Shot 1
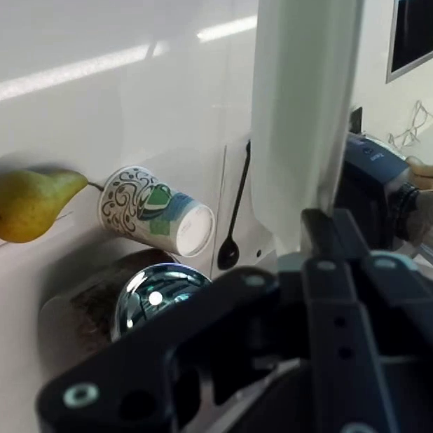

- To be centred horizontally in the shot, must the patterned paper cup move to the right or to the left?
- right
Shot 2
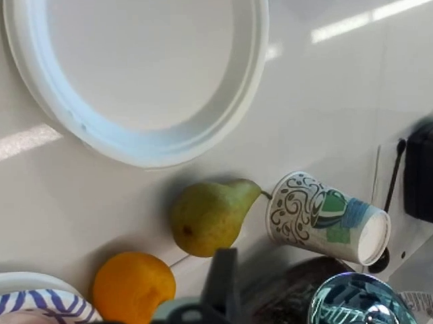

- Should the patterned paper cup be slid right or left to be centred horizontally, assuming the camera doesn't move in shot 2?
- left
